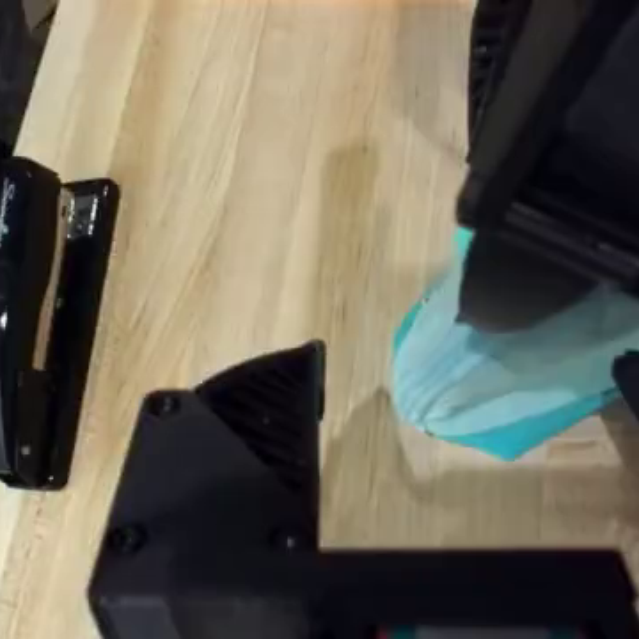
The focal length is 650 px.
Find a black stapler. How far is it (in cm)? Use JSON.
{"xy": [38, 320], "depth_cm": 35.3}
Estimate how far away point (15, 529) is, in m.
0.36
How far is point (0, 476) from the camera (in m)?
0.34
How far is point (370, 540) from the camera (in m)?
0.29
